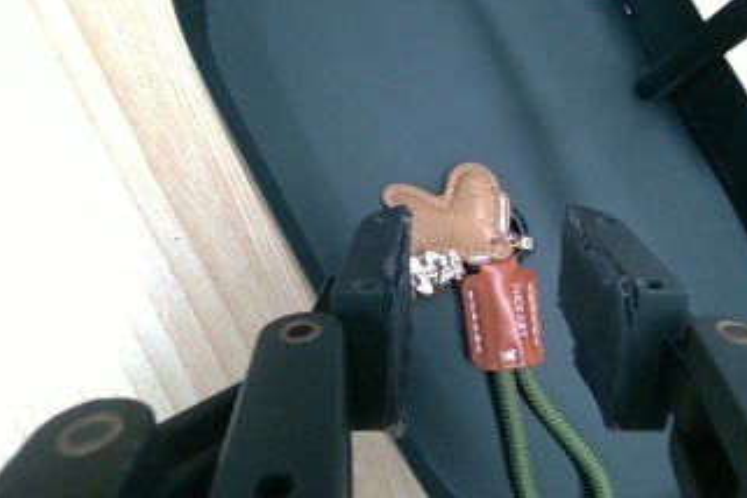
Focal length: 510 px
Question: Because of the brown leather tag located at (501, 287), which side of the frame is the risky lane, right or left?
a. right
b. left
Answer: a. right

Question: If this photo were rotated 360 degrees, which side would the brown leather tag located at (501, 287) be on, right or left?
a. right
b. left
Answer: a. right

